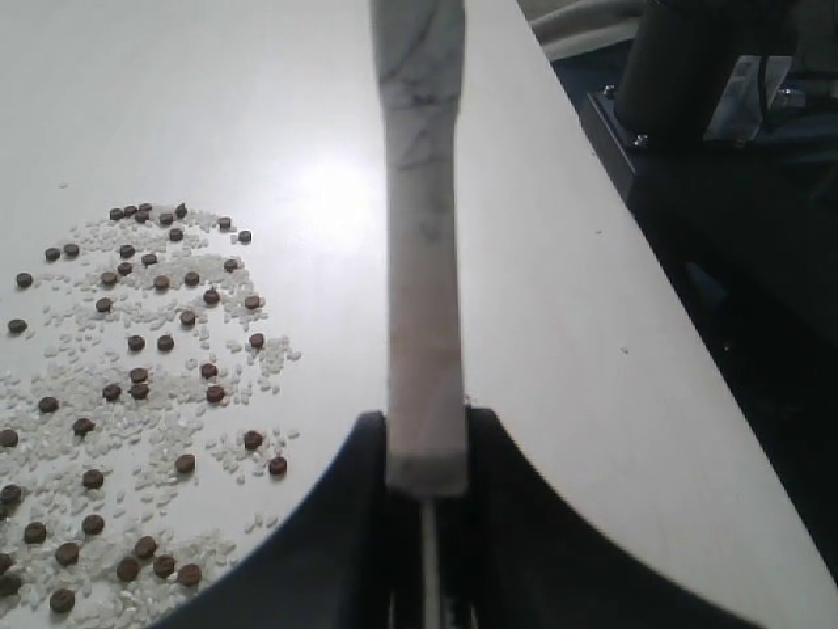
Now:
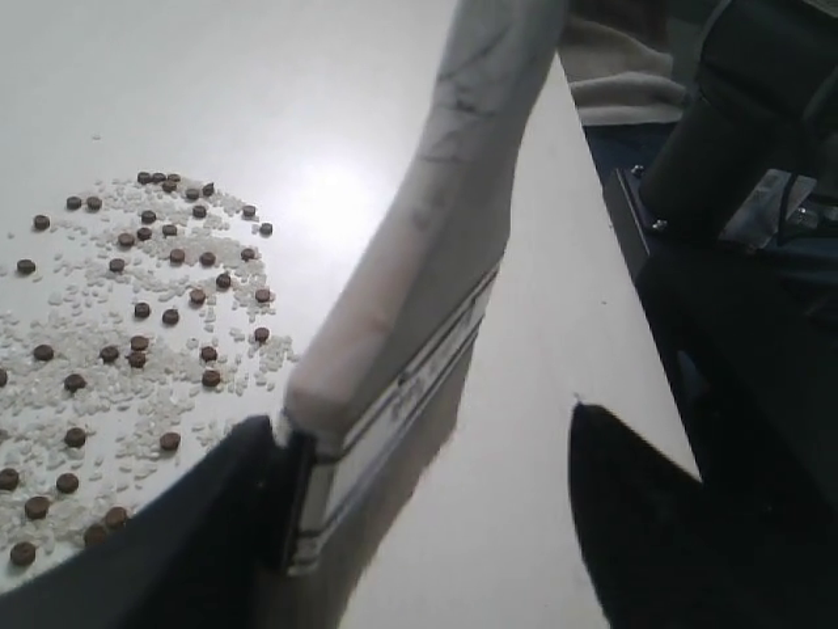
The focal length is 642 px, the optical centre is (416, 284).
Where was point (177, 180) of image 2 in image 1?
[149, 208]
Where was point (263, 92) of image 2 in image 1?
[219, 103]
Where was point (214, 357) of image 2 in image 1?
[214, 372]
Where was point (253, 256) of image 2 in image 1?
[236, 266]
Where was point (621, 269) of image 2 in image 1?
[611, 194]
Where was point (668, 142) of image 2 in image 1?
[631, 54]
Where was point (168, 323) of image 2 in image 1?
[163, 349]
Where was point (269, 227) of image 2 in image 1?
[247, 234]
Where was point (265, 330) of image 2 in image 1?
[260, 336]
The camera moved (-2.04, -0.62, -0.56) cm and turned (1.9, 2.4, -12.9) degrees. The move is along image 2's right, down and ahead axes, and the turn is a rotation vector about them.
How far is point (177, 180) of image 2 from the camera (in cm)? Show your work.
Match in image 1: (149, 208)
Lens distortion: small
Corrected for the turn = (149, 208) rotated by (-1.9, -2.4, 12.9) degrees = (140, 167)
Disparity in x = 140 - 177 = -37 px
Pixels from centre = 140 - 416 = -276 px
Depth = (focal length * move right - pixels from centre * move ahead) / disparity = (642 * (-2.04) - (-276) * (-0.56)) / (-37) = (-1309.68 - 154.56) / (-37) = -1464.24 / (-37) = 39.6 cm
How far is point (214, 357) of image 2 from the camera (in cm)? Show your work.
Match in image 1: (214, 372)
Lens distortion: small
Corrected for the turn = (214, 372) rotated by (-1.9, -2.4, 12.9) degrees = (166, 344)
Disparity in x = 166 - 214 = -48 px
Pixels from centre = 166 - 416 = -250 px
Depth = (focal length * move right - pixels from centre * move ahead) / disparity = (642 * (-2.04) - (-250) * (-0.56)) / (-48) = (-1309.68 - 140) / (-48) = -1449.68 / (-48) = 30.2 cm
